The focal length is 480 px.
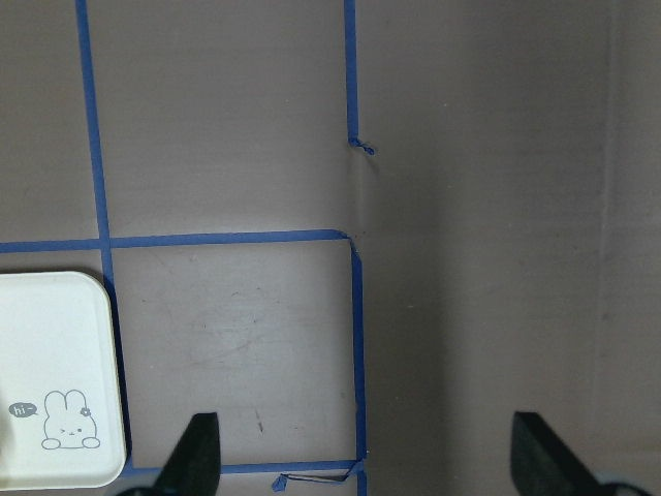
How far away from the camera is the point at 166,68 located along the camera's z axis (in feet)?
1.428

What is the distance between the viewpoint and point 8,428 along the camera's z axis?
1.583 ft

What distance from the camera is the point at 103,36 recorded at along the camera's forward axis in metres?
0.431

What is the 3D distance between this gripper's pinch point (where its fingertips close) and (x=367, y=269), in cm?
30.8

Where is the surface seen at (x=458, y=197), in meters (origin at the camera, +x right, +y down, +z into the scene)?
(0.119, -0.050, 0.456)

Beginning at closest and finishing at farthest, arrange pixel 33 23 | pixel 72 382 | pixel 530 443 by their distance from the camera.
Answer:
pixel 530 443
pixel 33 23
pixel 72 382

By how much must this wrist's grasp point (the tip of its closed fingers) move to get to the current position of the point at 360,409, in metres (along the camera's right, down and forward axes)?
(0.016, 0.104, 0.325)

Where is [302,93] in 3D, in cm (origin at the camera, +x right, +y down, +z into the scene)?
(-2.8, -14.4, 44.0)

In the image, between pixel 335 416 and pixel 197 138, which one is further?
pixel 335 416

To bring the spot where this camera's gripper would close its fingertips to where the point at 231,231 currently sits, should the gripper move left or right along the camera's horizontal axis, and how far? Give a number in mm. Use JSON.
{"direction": "left", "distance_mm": 109}

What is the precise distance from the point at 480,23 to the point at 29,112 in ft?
1.379

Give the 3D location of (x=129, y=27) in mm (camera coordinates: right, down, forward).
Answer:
(-183, -200, 430)

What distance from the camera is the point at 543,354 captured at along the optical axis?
480mm

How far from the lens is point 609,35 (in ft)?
1.430

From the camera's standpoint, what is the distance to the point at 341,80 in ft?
1.439

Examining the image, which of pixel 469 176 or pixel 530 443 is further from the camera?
pixel 469 176

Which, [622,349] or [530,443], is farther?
[622,349]

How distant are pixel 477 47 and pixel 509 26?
0.111 feet

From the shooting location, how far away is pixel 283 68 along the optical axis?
0.436 metres

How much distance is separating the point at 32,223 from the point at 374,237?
1.068 ft

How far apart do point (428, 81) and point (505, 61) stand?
2.86 inches

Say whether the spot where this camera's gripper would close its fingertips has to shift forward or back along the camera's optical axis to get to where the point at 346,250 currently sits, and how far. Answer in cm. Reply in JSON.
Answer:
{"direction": "forward", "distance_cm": 30.1}

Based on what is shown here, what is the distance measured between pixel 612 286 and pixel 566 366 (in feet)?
0.299

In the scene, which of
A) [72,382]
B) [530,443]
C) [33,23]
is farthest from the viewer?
[72,382]

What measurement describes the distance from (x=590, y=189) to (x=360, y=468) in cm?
35.9

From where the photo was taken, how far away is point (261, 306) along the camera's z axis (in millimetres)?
469

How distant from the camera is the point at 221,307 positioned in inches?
18.45
